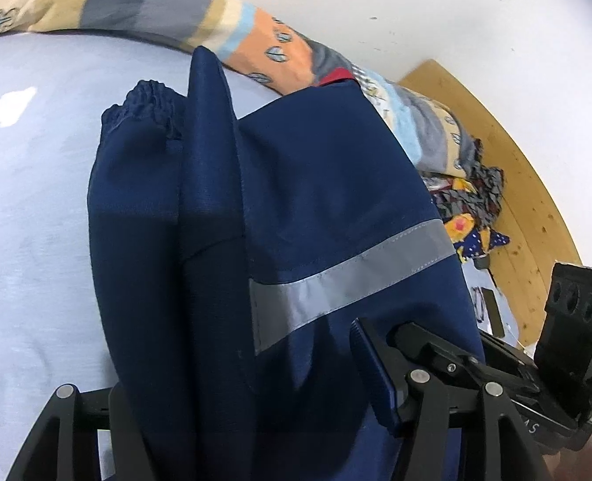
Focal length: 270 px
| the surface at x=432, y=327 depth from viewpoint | 143 millimetres |
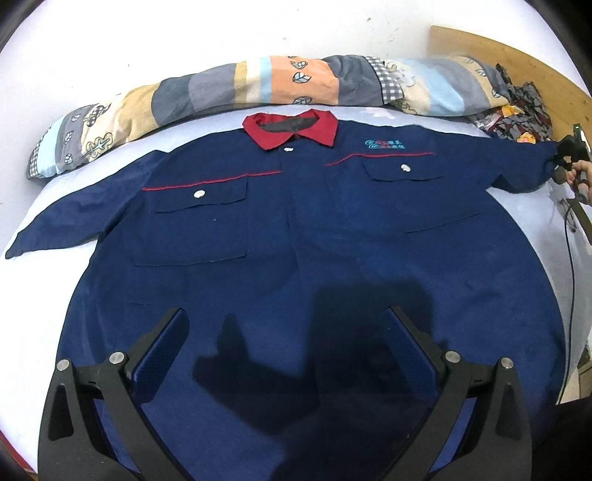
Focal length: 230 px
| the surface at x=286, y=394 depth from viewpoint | 122 millimetres |
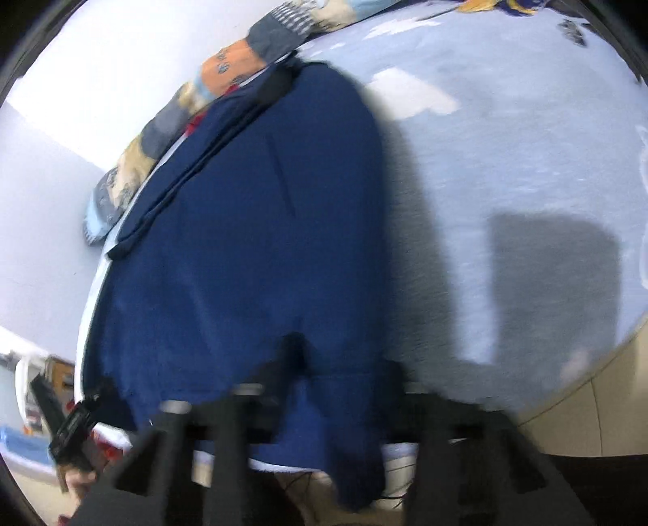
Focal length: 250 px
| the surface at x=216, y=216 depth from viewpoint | 192 millimetres |
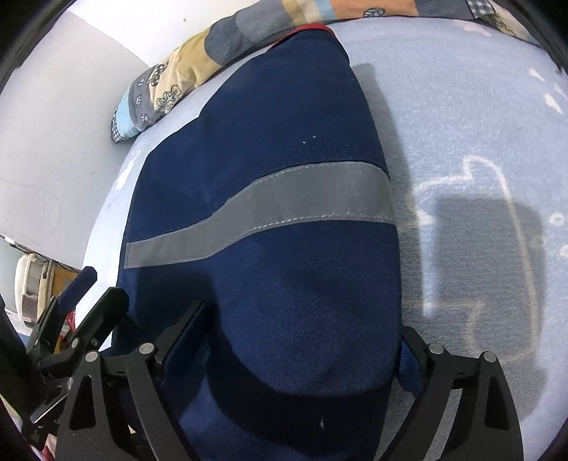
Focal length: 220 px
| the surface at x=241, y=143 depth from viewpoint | 113 millimetres |
